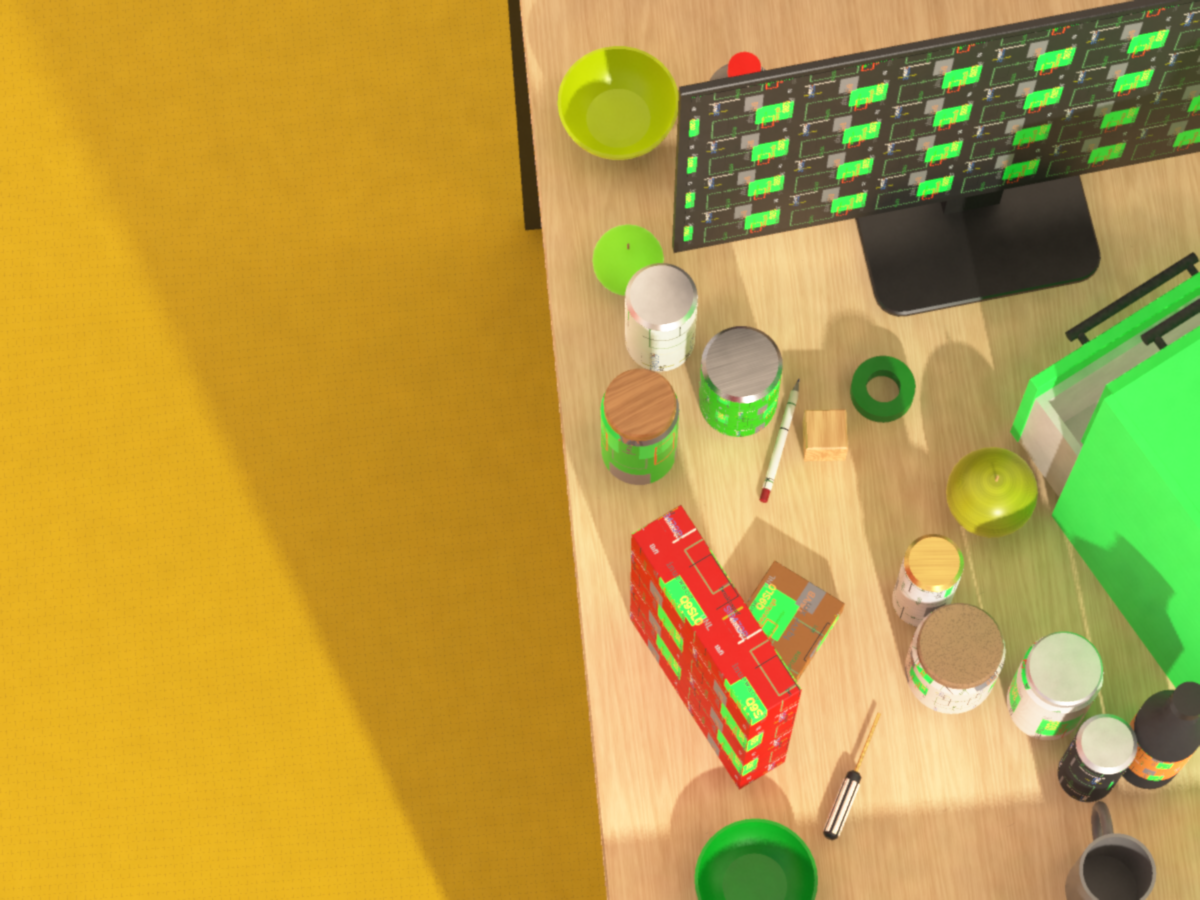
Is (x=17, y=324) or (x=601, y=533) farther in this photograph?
(x=17, y=324)

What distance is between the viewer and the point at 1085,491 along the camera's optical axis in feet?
9.415

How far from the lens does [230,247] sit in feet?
13.181

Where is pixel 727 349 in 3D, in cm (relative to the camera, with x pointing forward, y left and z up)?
(294.1, -11.6, 9.1)

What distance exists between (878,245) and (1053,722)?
0.503 meters

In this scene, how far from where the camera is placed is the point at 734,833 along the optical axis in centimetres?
289.6

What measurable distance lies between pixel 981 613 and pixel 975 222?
1.373 feet

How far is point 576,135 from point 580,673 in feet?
3.090

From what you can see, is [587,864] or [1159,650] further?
[587,864]

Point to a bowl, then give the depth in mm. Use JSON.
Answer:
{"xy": [618, 102], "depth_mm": 3130}

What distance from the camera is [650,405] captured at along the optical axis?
2889 millimetres

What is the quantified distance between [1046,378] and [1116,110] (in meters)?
0.250

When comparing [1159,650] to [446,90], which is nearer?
[1159,650]

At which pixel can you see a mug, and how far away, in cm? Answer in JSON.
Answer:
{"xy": [1111, 864], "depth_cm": 290.4}

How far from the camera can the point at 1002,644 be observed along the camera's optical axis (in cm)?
286.7

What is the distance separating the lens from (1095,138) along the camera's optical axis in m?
2.949

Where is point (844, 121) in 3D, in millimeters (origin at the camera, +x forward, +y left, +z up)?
(2789, -211, 283)

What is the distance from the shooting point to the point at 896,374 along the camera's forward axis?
3029 mm

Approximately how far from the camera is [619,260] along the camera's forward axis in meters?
3.021
